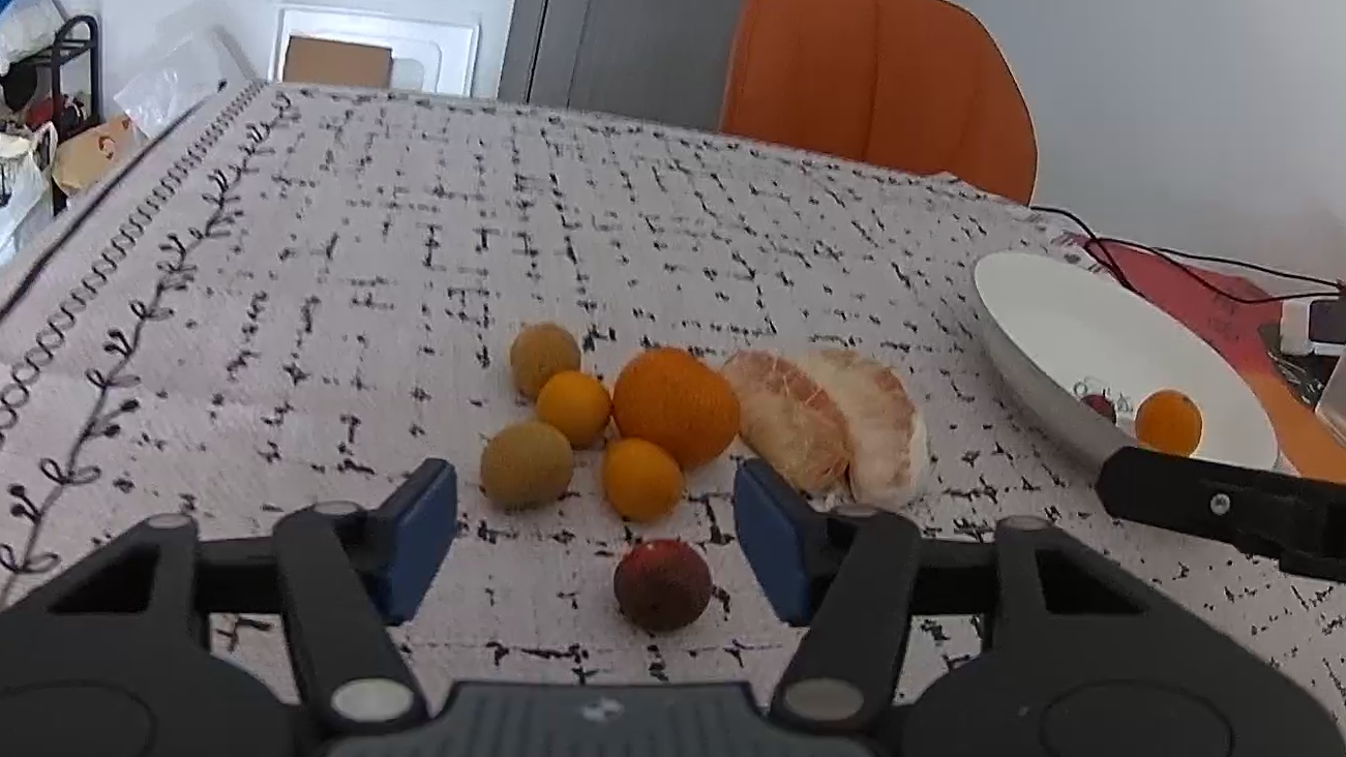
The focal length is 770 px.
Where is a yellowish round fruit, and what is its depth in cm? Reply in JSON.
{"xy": [524, 462], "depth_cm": 22.1}
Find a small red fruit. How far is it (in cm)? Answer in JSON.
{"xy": [661, 584], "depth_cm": 19.0}
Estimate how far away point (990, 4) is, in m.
1.359
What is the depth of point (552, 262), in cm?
35.4
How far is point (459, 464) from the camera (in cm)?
23.7
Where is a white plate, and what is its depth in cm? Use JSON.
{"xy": [1058, 327], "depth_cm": 39.7}
